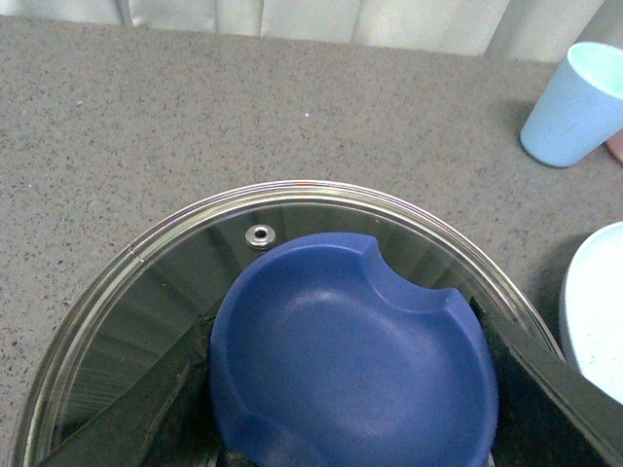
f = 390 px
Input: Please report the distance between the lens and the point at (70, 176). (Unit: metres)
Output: 0.266 m
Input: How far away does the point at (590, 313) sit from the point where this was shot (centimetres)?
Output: 26.2 cm
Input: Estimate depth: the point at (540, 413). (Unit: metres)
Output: 0.070 m
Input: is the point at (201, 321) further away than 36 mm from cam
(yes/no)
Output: Yes
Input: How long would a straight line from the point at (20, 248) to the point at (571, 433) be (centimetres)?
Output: 27.5 cm
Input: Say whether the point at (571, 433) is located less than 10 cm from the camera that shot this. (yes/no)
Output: Yes
